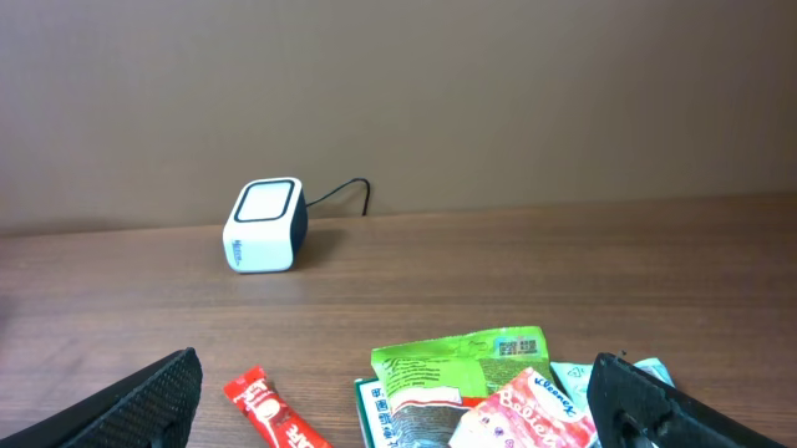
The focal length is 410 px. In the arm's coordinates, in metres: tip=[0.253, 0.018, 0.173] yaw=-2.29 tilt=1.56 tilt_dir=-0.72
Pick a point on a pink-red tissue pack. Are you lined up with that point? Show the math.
Pink-red tissue pack: pixel (529, 411)
Spot straight below the gripper: below the image
Error right in the image ≈ 0.066 m
Error up in the image ≈ 0.096 m
Image right, in the arm's axes = (cos(yaw), sin(yaw)) = (cos(-2.29), sin(-2.29)) = (-0.659, -0.752)
Image up, in the arm's axes = (-sin(yaw), cos(yaw)) = (0.752, -0.659)
Move = error right × image right + error up × image up = 0.066 × (-0.659, -0.752) + 0.096 × (0.752, -0.659) = (0.029, -0.113) m
Target = tip + move = (0.253, 0.018) + (0.029, -0.113) = (0.282, -0.095) m
Distance to move = √(0.029² + (-0.113)²) = 0.117 m
Lined up (within 0.02 m)? 0.117 ≥ 0.02, so no
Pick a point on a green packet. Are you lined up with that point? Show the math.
Green packet: pixel (455, 361)
Spot straight below the gripper: below the image
Error right in the image ≈ 0.028 m
Error up in the image ≈ 0.148 m
Image right, in the arm's axes = (cos(yaw), sin(yaw)) = (cos(-2.29), sin(-2.29)) = (-0.659, -0.752)
Image up, in the arm's axes = (-sin(yaw), cos(yaw)) = (0.752, -0.659)
Move = error right × image right + error up × image up = 0.028 × (-0.659, -0.752) + 0.148 × (0.752, -0.659) = (0.093, -0.119) m
Target = tip + move = (0.253, 0.018) + (0.093, -0.119) = (0.346, -0.101) m
Distance to move = √(0.093² + (-0.119)²) = 0.151 m
Lined up (within 0.02 m)? 0.151 ≥ 0.02, so no
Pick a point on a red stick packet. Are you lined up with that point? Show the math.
Red stick packet: pixel (269, 411)
Spot straight below the gripper: below the image
Error right in the image ≈ -0.113 m
Error up in the image ≈ 0.141 m
Image right, in the arm's axes = (cos(yaw), sin(yaw)) = (cos(-2.29), sin(-2.29)) = (-0.659, -0.752)
Image up, in the arm's axes = (-sin(yaw), cos(yaw)) = (0.752, -0.659)
Move = error right × image right + error up × image up = -0.113 × (-0.659, -0.752) + 0.141 × (0.752, -0.659) = (0.180, -0.008) m
Target = tip + move = (0.253, 0.018) + (0.180, -0.008) = (0.433, 0.010) m
Distance to move = √(0.180² + (-0.008)²) = 0.180 m
Lined up (within 0.02 m)? 0.180 ≥ 0.02, so no
